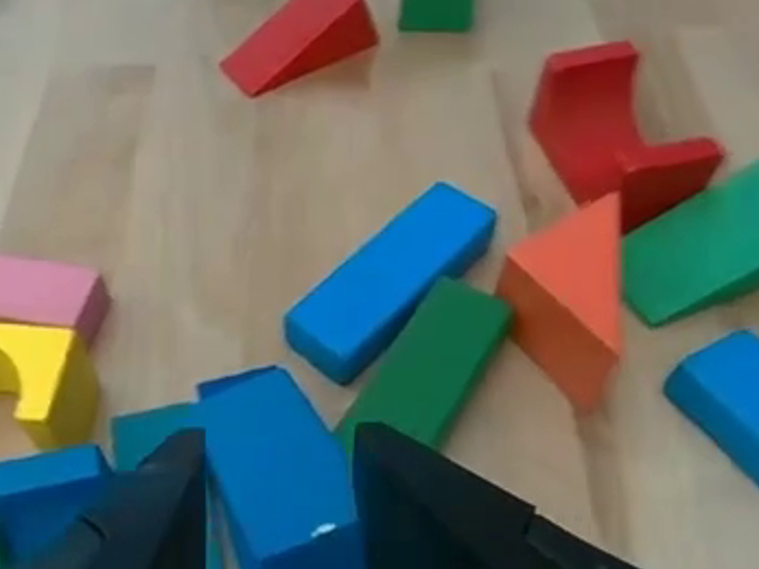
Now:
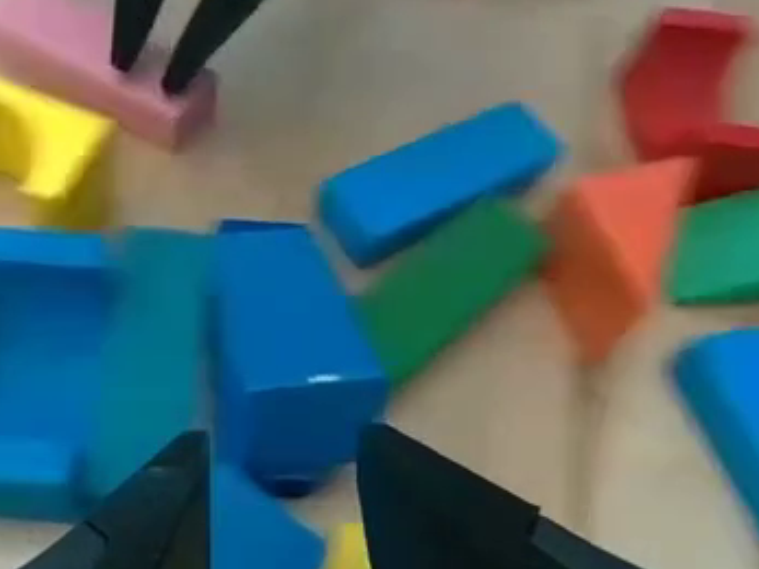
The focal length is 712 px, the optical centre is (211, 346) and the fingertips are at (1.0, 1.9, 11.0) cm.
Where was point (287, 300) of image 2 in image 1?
[276, 453]
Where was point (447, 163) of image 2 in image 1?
[394, 260]
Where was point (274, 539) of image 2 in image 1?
out of view
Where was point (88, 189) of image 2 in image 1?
[71, 393]
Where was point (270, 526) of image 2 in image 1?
out of view
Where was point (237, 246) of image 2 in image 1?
[219, 406]
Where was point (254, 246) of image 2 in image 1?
[235, 400]
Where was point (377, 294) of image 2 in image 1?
[365, 406]
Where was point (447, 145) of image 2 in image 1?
[389, 243]
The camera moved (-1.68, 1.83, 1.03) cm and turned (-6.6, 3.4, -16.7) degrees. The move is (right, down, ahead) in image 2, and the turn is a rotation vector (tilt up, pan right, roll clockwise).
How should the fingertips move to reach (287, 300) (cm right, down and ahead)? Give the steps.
In image 1: (276, 453)
Lens distortion: small
Corrected for the turn = (276, 453) rotated by (6.6, -3.4, 16.7) degrees = (212, 379)
Shift in y = 379 - 300 = 79 px
Pixels from centre = 379 - 346 = 33 px
Depth = (focal length * move down - pixels from centre * move ahead) / shift = (712 * 1.83 - 33 * 1.03) / 79 = (1302.96 - 33.99) / 79 = 1268.97 / 79 = 16.1 cm
Right of the camera = (x - centre x) * depth / focal length = (287 - 211) * 16.1 / 712 = 1.7 cm
Down from the camera = (y - centre y) * depth / focal length = (300 - 346) * 16.1 / 712 = -1.0 cm
Offset = (right, down, depth) - fingertips = (1.7, -1.0, 16.1) - (1.0, 1.9, 11.0) = (0.7, -2.9, 5.1) cm
Between the fingers? no
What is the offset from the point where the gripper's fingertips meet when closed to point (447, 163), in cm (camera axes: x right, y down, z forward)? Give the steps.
In image 1: (394, 260)
Lens distortion: small
Corrected for the turn = (394, 260) rotated by (6.6, -3.4, 16.7) degrees = (382, 229)
Shift in y = 229 - 163 = 66 px
Pixels from centre = 229 - 346 = -117 px
Depth = (focal length * move down - pixels from centre * move ahead) / shift = (712 * 1.83 - (-117) * 1.03) / 66 = (1302.96 - (-120.51)) / 66 = 1423.47 / 66 = 21.6 cm
Right of the camera = (x - centre x) * depth / focal length = (447 - 211) * 21.6 / 712 = 7.2 cm
Down from the camera = (y - centre y) * depth / focal length = (163 - 346) * 21.6 / 712 = -5.6 cm
Offset = (right, down, depth) - fingertips = (7.2, -5.6, 21.6) - (1.0, 1.9, 11.0) = (6.2, -7.5, 10.6) cm
Between the fingers? no
